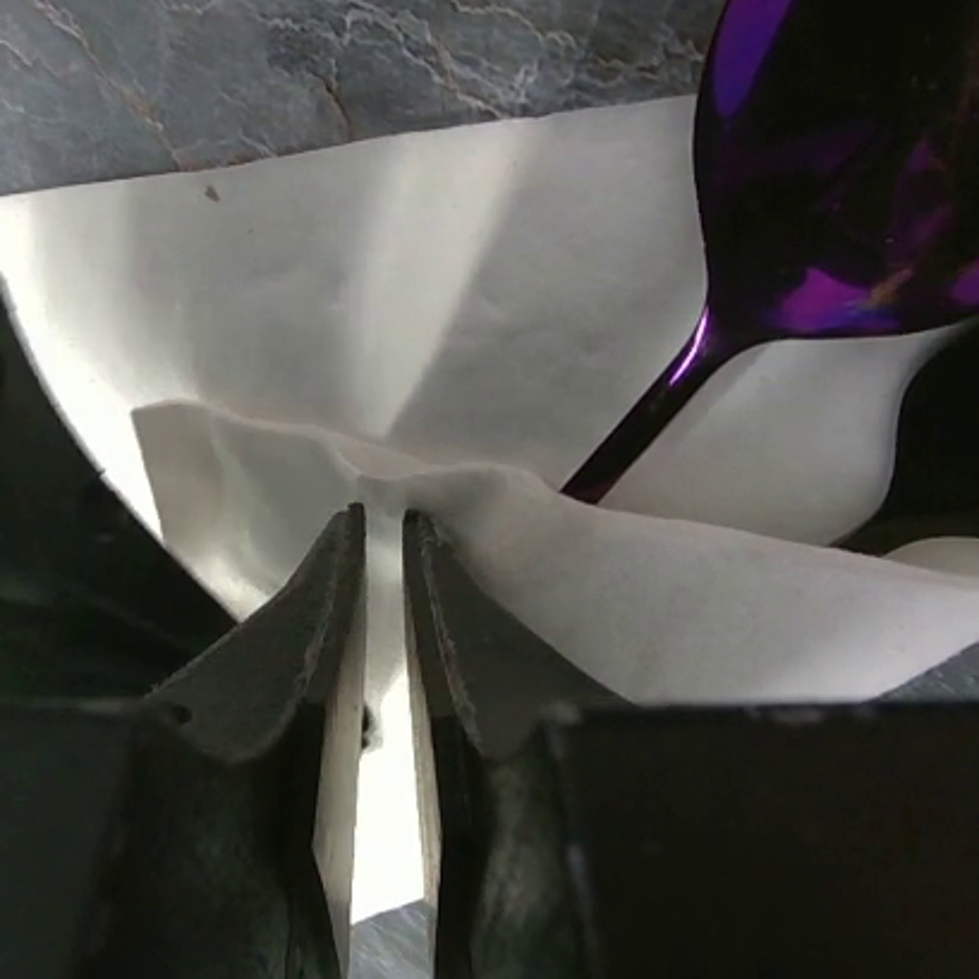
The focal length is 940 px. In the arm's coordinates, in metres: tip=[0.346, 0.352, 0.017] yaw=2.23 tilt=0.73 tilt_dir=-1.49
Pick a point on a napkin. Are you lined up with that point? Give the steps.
Napkin: at (393, 321)
Going straight down, the gripper lands at: (385, 537)
Offset right in the image ≈ -0.002 m
Offset up in the image ≈ 0.035 m
Image right, in the arm's axes = (cos(yaw), sin(yaw)) = (cos(2.23), sin(2.23)) = (-0.612, 0.790)
Image up, in the arm's axes = (-sin(yaw), cos(yaw)) = (-0.790, -0.612)
Move = offset right × image right + offset up × image up = -0.002 × (-0.612, 0.790) + 0.035 × (-0.790, -0.612) = (-0.026, -0.023) m
Goal = tip + move = (0.346, 0.352) + (-0.026, -0.023) = (0.320, 0.329) m
Length of the move = √((-0.026)² + (-0.023)²) = 0.035 m
Lined up (within 0.02 m)? 0.035 ≥ 0.02, so no
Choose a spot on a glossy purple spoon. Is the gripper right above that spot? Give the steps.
Glossy purple spoon: at (932, 118)
Going straight down, the gripper lands at: (385, 537)
Offset right in the image ≈ 0.062 m
Offset up in the image ≈ 0.072 m
Image right, in the arm's axes = (cos(yaw), sin(yaw)) = (cos(2.23), sin(2.23)) = (-0.612, 0.790)
Image up, in the arm's axes = (-sin(yaw), cos(yaw)) = (-0.790, -0.612)
Move = offset right × image right + offset up × image up = 0.062 × (-0.612, 0.790) + 0.072 × (-0.790, -0.612) = (-0.095, 0.005) m
Goal = tip + move = (0.346, 0.352) + (-0.095, 0.005) = (0.251, 0.357) m
Length of the move = √((-0.095)² + 0.005²) = 0.095 m
Lined up (within 0.02 m)? 0.095 ≥ 0.02, so no
